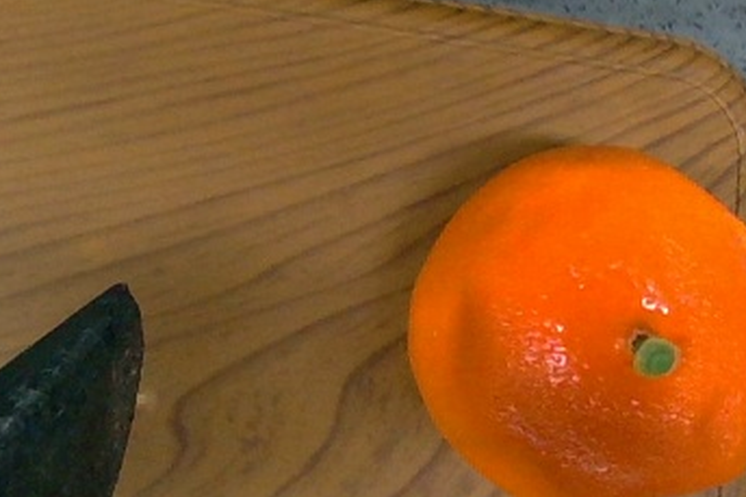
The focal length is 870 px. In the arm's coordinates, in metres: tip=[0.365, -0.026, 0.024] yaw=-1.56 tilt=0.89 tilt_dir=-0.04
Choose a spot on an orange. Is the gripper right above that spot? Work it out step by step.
Orange: at (595, 330)
Spot straight below the gripper: (442, 385)
Error right in the picture ~ 0.025 m
Error up in the picture ~ 0.009 m
Picture right, in the arm's axes = (cos(yaw), sin(yaw)) = (cos(-1.56), sin(-1.56)) = (0.011, -1.000)
Picture up, in the arm's axes = (-sin(yaw), cos(yaw)) = (1.000, 0.011)
Move = error right * picture right + error up * picture up = 0.025 * (0.011, -1.000) + 0.009 * (1.000, 0.011) = (0.009, -0.025) m
New position = tip + move = (0.365, -0.026) + (0.009, -0.025) = (0.374, -0.051) m
Distance to move = sqrt(0.009**2 + (-0.025)**2) = 0.027 m
Lined up (within 0.02 m)? 0.027 >= 0.02, so no
